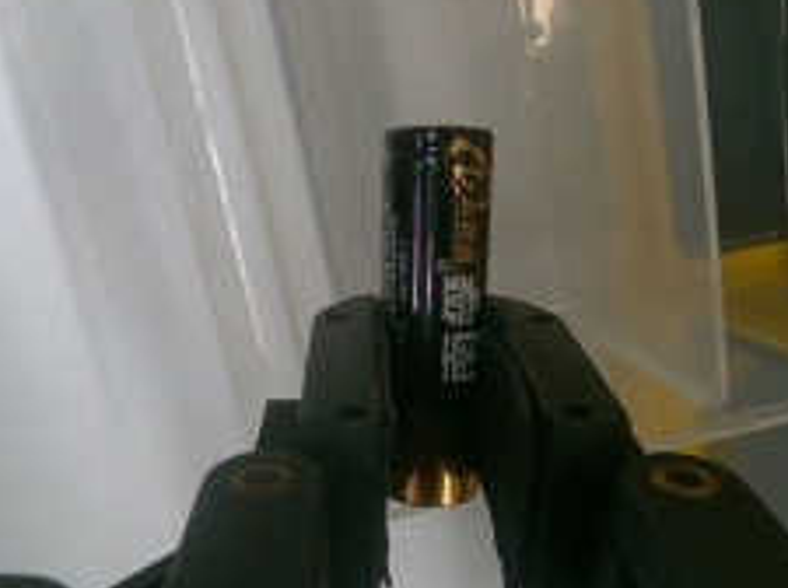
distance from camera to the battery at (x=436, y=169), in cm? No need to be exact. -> ~9 cm
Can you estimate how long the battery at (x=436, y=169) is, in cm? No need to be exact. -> ~5 cm
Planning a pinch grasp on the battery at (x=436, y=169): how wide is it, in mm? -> ~13 mm
